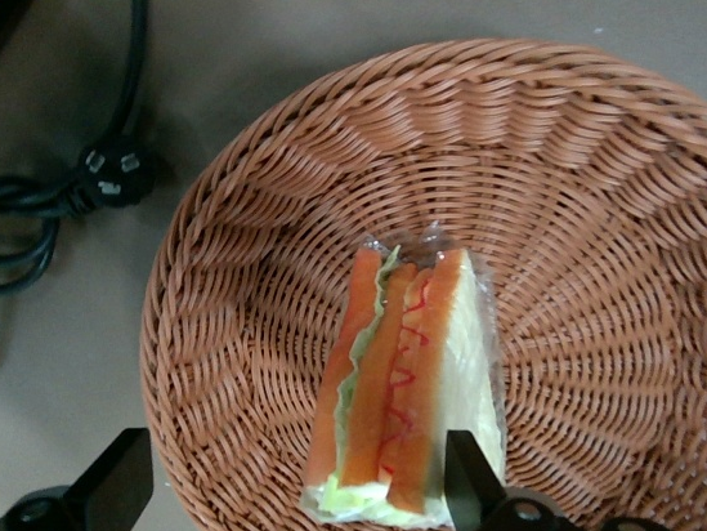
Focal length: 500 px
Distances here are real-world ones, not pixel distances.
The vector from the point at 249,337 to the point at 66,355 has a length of 128 mm.
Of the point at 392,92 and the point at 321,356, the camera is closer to the point at 392,92.
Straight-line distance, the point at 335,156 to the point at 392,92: 42 mm.
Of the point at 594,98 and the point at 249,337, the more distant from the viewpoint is the point at 249,337.
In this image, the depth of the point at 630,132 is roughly 203 mm.
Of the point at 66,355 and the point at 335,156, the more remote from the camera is the point at 66,355.
